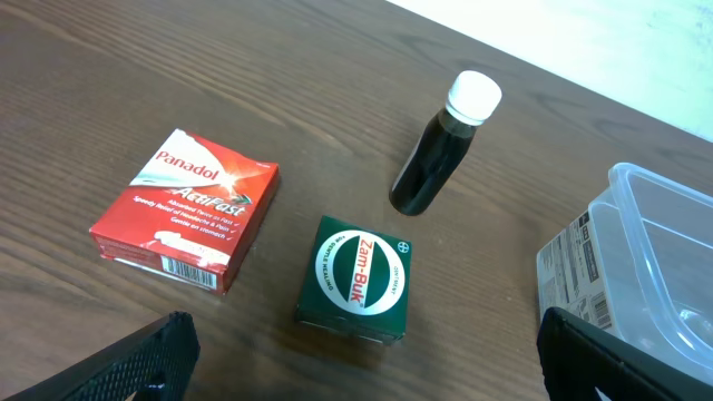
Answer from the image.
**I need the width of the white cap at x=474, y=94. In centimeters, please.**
Best guess: 2.9 centimeters.

